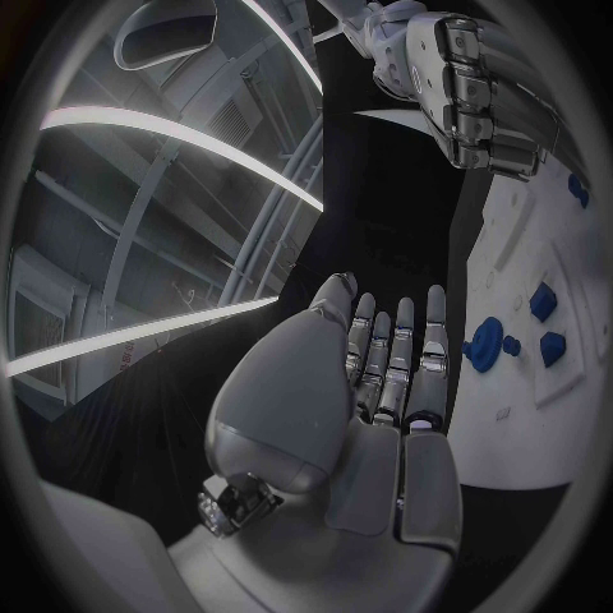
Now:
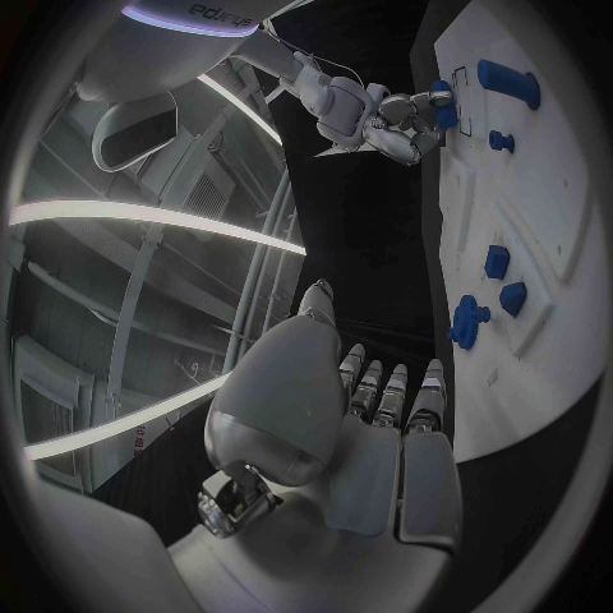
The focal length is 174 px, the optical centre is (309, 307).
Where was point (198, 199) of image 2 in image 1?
[221, 124]
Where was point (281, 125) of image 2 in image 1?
[325, 70]
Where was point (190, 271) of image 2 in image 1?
[201, 195]
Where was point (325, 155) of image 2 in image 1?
[365, 115]
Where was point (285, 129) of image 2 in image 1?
[329, 75]
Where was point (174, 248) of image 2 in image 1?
[188, 169]
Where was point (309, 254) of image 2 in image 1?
[326, 212]
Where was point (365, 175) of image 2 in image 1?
[403, 151]
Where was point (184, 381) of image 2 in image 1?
[179, 305]
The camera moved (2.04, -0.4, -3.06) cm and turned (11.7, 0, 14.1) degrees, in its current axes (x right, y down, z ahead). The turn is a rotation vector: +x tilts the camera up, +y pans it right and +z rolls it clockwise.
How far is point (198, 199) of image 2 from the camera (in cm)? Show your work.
Match in image 1: (221, 124)
Lens distortion: too large to triangulate
Depth by eye ≈ 177.2 cm
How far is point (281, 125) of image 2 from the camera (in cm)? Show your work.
Match in image 1: (325, 70)
Lens distortion: too large to triangulate
Depth by eye ≈ 106.6 cm
